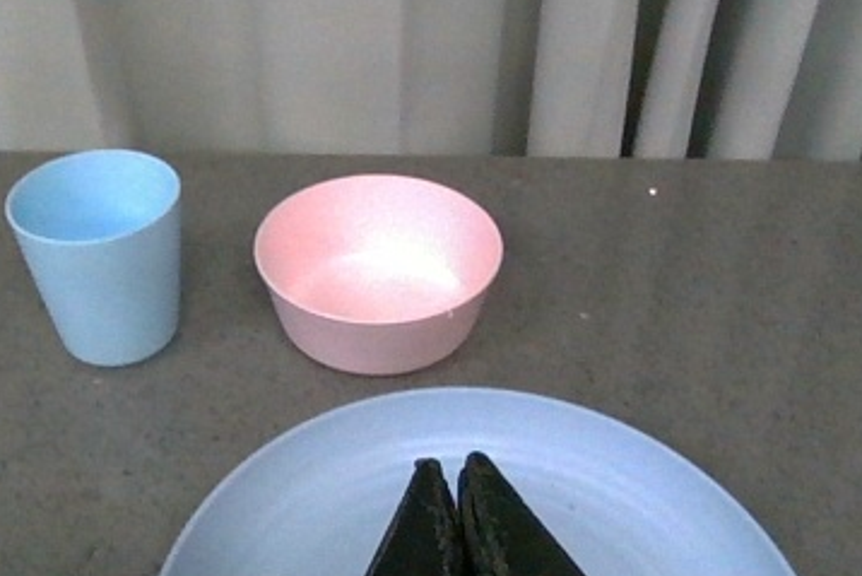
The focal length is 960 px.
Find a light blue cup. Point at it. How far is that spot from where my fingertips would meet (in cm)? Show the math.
Where the fingertips would meet: at (449, 482), depth ≈ 10.0 cm
Light blue cup: at (92, 218), depth ≈ 45.8 cm
Ahead = object depth - fingertip depth = 45.8 - 10.0 = 35.8 cm
Right of the fingertips ≈ -14.2 cm
Down from the fingertips ≈ -4.6 cm
Straight-line distance = sqrt(ahead^2 + right^2 + down^2) = sqrt(35.8^2 + (-14.2)^2 + (-4.6)^2) = 38.8 cm
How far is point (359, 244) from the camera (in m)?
0.508
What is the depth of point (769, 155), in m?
0.613
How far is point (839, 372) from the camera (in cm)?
45.3
